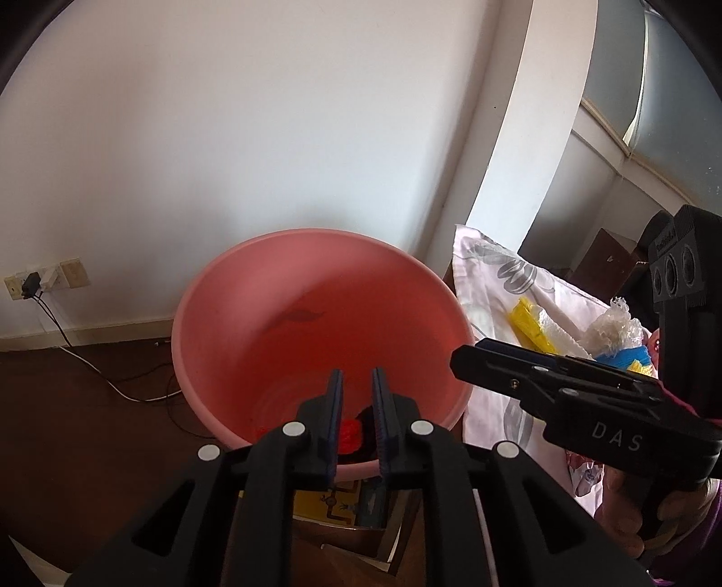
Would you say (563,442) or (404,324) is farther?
(404,324)

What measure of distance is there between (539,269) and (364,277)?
0.27 metres

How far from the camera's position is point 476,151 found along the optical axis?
21.37 inches

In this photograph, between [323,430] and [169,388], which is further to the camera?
[169,388]

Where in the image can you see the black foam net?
[368,418]

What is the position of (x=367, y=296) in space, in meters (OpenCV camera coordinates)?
(0.008, -0.011, 0.304)

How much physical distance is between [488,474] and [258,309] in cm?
26.7

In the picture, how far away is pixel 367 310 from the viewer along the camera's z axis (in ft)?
1.03

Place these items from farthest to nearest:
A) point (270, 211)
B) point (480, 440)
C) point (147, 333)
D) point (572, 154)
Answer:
point (572, 154) → point (147, 333) → point (270, 211) → point (480, 440)

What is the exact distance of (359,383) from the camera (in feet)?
1.13

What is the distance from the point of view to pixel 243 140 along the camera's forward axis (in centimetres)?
44.1

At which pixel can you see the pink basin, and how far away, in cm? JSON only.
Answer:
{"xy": [217, 316], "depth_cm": 22.0}

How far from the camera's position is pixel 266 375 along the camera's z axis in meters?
0.34

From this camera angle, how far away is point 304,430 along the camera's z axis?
7.8cm

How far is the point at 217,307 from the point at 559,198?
1.40 meters

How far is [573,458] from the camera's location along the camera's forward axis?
166 millimetres

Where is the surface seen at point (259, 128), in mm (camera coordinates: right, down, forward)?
(-195, -347, 436)

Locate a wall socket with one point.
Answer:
(45, 282)

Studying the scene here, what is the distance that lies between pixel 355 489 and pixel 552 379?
0.31 meters

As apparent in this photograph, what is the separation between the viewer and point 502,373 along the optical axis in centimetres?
11.3
